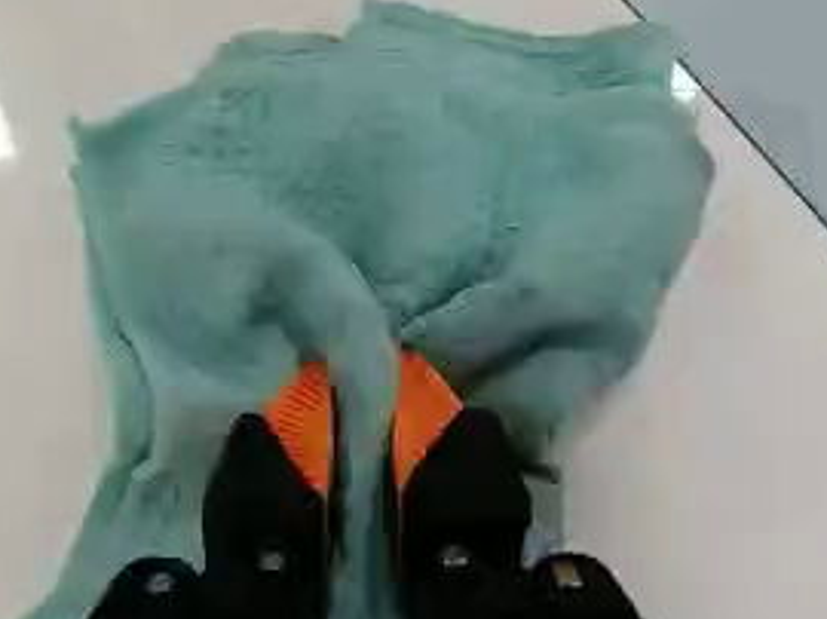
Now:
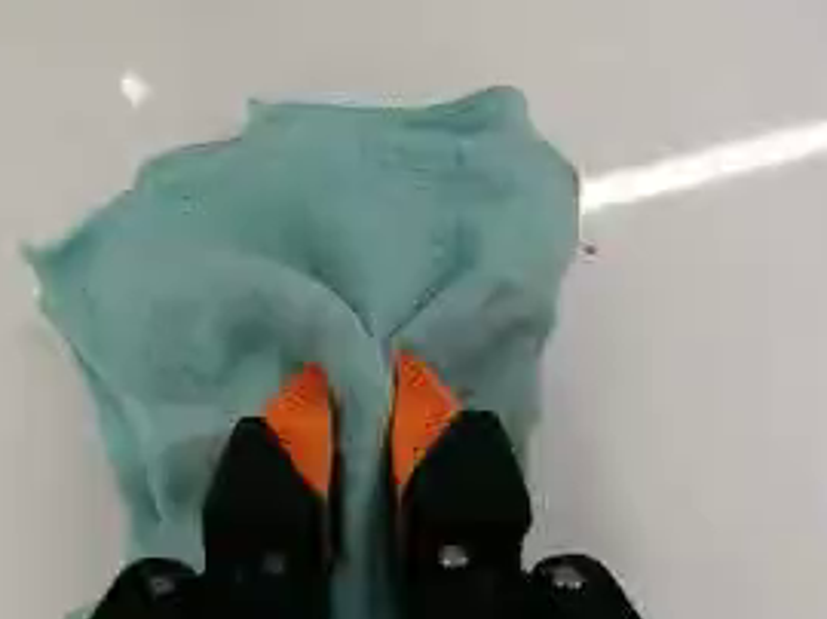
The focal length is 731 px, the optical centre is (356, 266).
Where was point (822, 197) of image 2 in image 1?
hidden
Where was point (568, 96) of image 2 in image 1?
[102, 371]
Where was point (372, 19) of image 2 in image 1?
out of view
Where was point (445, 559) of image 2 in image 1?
on the gripper
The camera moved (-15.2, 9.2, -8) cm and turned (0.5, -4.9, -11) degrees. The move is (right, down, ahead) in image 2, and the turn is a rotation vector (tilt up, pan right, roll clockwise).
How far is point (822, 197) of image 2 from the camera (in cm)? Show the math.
Same point in image 1: hidden, so can't triangulate
Depth by eye ≈ 28.7 cm
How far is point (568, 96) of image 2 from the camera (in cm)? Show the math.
Same point in image 1: (102, 371)
Lens distortion: small
Corrected for the turn = (102, 371) rotated by (-0.5, 4.9, 11) degrees = (154, 331)
Parallax in x = 154 − 568 = -414 px
Pixels from centre = 154 − 356 = -202 px
Depth = (focal length × move right − pixels from centre × move ahead) ÷ parallax = (731 × (-15.2) − (-202) × (-8)) ÷ (-414) = (-11111.2 − 1616) ÷ (-414) = -12727.2 ÷ (-414) = 30.7 cm
